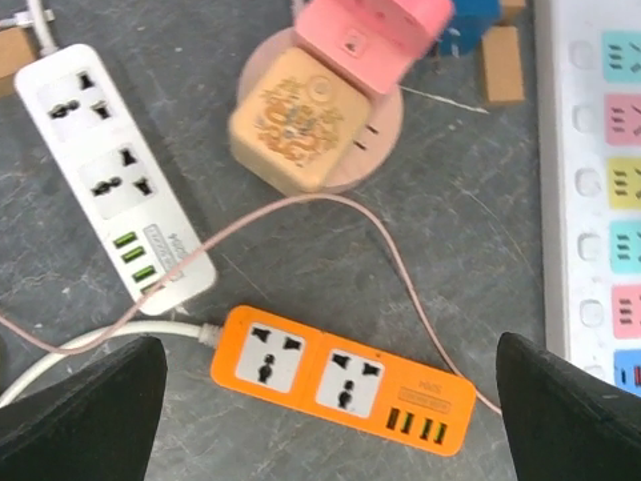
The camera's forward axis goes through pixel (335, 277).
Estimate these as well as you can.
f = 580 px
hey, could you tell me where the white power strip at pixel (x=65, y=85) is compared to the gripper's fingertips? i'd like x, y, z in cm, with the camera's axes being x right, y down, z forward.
(-15.0, -12.7, 17.4)
